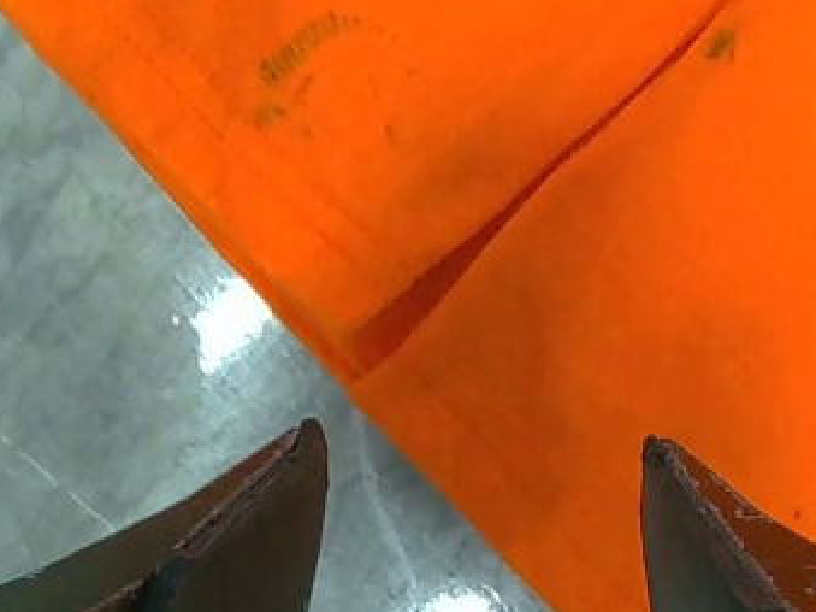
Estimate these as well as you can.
How far is the orange cloth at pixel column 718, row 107 from the end of the gripper fingers (m)? A rough figure will do. Leave out the unit.
0.10
